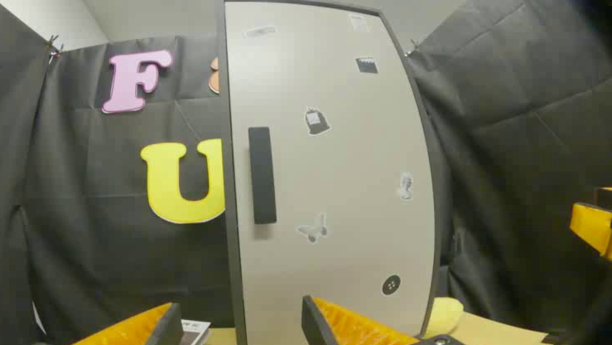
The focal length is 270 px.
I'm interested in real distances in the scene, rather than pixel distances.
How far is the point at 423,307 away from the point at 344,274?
8.97 inches

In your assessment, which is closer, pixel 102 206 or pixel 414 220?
pixel 414 220

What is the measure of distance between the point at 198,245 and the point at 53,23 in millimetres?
1944

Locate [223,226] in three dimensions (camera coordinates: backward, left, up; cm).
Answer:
(-80.9, 26.3, -20.2)

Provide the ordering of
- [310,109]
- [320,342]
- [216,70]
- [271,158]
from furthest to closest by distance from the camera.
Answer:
1. [216,70]
2. [310,109]
3. [271,158]
4. [320,342]

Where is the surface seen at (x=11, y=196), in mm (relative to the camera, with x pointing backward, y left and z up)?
(-459, 963, -95)

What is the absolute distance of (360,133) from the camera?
1.409 ft

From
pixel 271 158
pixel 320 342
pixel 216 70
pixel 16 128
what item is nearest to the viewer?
pixel 320 342

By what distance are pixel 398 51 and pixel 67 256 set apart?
120.2cm

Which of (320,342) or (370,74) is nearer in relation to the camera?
(320,342)

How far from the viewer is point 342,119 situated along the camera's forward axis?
423 millimetres

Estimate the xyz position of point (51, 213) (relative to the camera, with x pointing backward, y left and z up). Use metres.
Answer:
(-0.587, 0.859, -0.167)

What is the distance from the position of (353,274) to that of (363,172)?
0.185 m

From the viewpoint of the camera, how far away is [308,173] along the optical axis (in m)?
0.392

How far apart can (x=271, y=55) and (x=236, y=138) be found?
18.1 centimetres

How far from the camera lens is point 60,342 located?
1.550 ft

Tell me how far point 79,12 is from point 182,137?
1923 mm

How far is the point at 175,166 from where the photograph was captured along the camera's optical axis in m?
0.807

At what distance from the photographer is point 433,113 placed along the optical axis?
1.139 m

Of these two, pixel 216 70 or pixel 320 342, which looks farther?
pixel 216 70

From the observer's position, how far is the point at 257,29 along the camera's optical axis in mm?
418

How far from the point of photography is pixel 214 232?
79.6cm

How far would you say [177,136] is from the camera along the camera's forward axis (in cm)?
86.3
